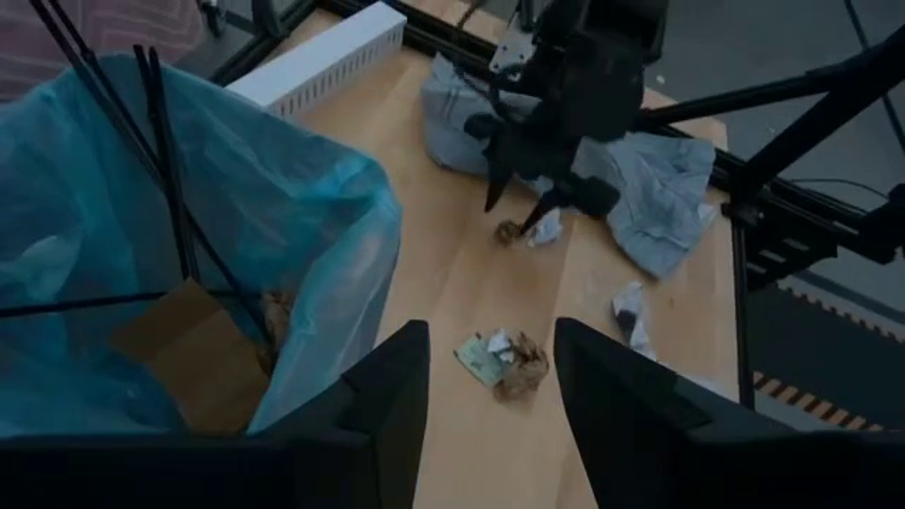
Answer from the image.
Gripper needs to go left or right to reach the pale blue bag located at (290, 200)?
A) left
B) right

A) left

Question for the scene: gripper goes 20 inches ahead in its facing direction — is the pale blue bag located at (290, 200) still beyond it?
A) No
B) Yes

A) No

